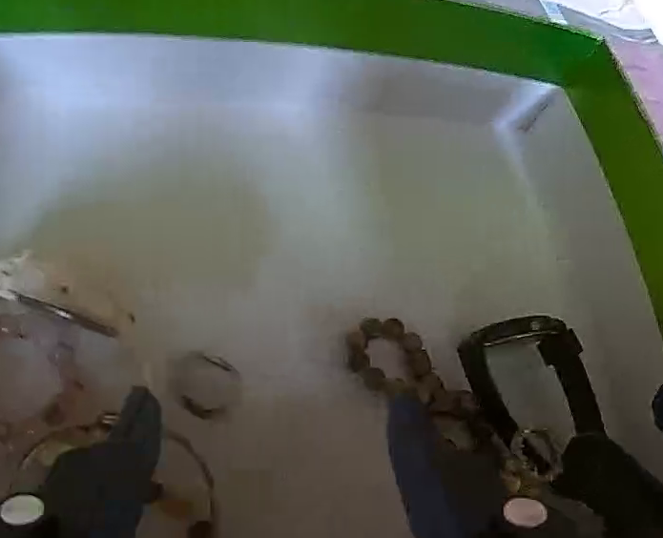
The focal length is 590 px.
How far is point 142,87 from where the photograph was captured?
214 mm

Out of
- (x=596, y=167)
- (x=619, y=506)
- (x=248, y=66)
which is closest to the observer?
(x=619, y=506)

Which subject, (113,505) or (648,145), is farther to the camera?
(648,145)

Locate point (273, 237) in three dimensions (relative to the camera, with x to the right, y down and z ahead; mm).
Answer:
(-21, -12, 217)

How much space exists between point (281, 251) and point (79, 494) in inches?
5.62

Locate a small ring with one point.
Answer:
(212, 382)

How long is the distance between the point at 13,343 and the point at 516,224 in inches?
8.27

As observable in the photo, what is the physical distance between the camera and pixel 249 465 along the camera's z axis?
17.8cm

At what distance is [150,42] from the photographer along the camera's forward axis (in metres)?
0.20

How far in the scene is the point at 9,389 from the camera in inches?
5.89

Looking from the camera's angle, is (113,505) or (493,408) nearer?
(113,505)

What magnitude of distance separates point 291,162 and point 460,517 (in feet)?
0.57

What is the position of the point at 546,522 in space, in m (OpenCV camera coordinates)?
(0.033, 0.038, 0.079)

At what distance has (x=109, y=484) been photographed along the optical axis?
84 millimetres

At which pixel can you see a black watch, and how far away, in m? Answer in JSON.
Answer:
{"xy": [536, 371], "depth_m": 0.226}

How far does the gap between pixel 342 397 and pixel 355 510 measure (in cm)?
3.9

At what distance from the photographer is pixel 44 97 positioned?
0.673ft

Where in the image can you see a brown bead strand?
(393, 357)

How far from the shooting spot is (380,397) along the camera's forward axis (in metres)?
0.20

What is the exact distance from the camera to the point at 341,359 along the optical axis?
204mm
